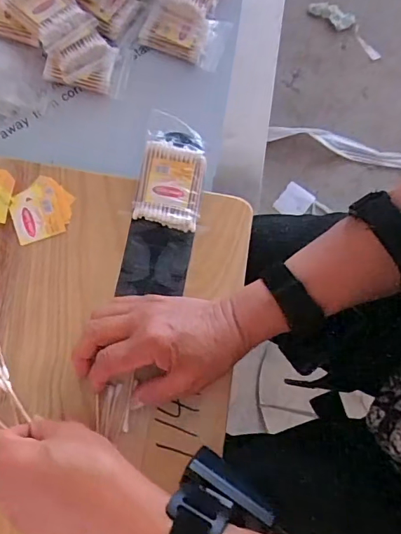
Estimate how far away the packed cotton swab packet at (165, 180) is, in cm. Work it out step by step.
Opposite edges: (182, 121), (161, 225)
Actual size ≈ 10.2 cm
Size in the image = √((182 - 161)² + (225 - 121)²) = 106 px
Focal length ≈ 450 px
Distance = focal length · actual size / size in the image = 450 · 10.2 / 106 = 43.3 cm
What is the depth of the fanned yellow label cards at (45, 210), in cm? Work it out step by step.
Opposite edges: (10, 218), (73, 197)
Actual size ≈ 6.3 cm
Size in the image = √((73 - 10)² + (218 - 197)²) = 66 px
Distance = focal length · actual size / size in the image = 450 · 6.3 / 66 = 43.0 cm
